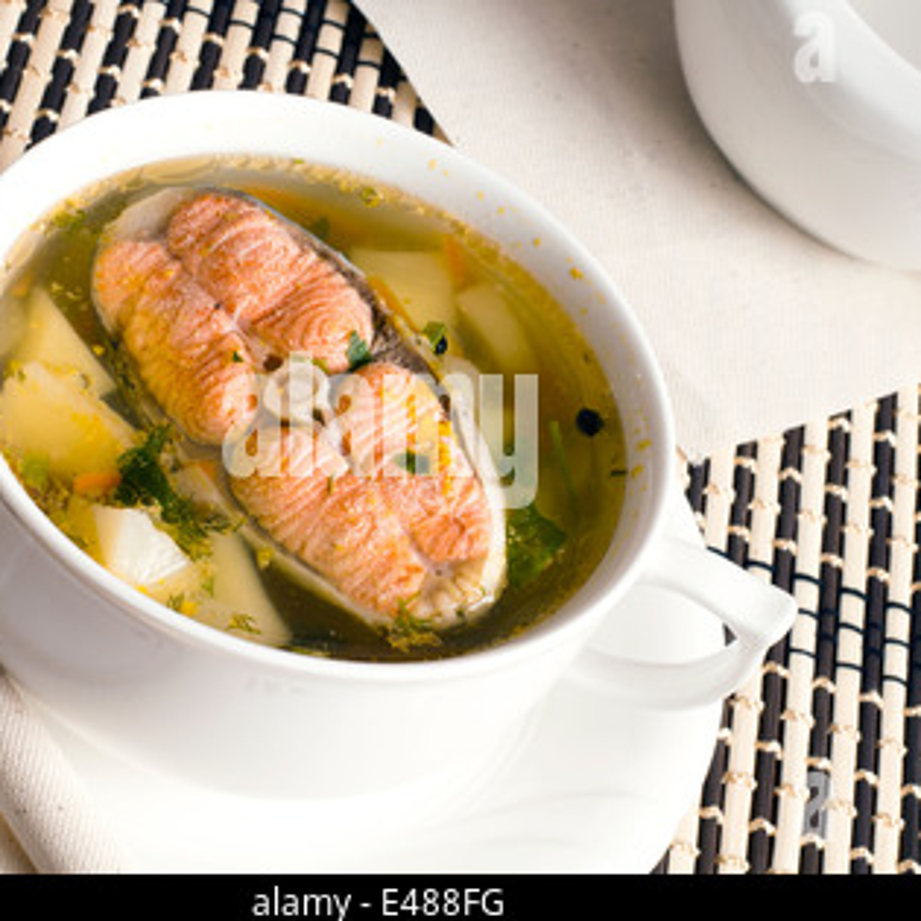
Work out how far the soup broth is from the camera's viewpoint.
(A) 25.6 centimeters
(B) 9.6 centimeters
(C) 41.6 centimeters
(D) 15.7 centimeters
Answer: (C) 41.6 centimeters
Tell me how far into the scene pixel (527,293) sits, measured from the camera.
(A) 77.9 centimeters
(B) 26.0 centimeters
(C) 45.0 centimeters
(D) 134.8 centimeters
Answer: (C) 45.0 centimeters
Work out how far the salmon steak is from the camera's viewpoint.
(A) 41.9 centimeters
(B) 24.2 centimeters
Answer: (A) 41.9 centimeters
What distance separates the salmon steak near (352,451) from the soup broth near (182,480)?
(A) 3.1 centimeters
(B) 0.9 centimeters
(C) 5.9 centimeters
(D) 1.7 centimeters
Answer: (A) 3.1 centimeters
